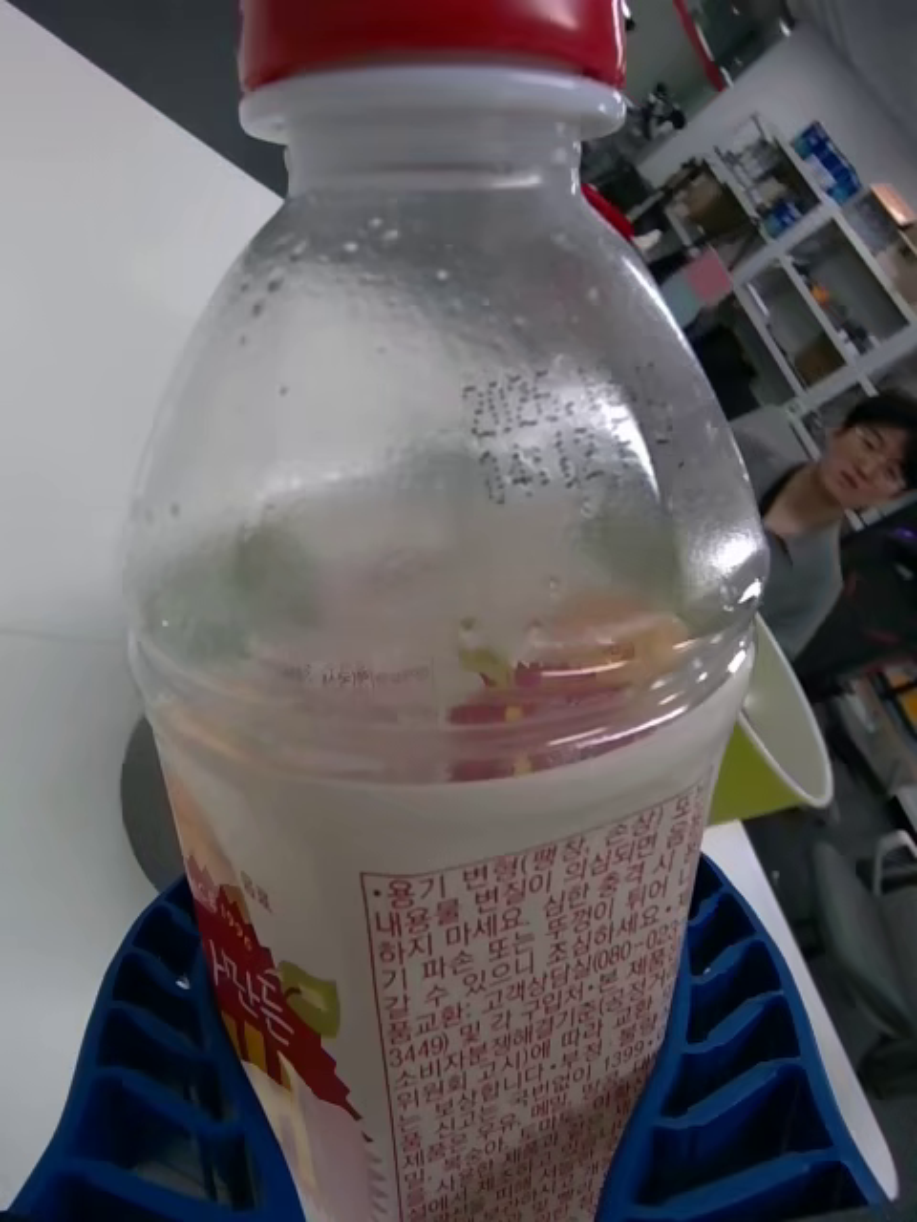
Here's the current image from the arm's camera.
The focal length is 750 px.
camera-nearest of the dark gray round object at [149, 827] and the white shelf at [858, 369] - The dark gray round object
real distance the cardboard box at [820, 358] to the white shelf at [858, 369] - 9 inches
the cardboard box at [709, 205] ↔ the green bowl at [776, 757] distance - 194 inches
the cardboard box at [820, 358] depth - 174 inches
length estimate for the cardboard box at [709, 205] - 15 inches
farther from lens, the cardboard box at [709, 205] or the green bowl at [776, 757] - The cardboard box
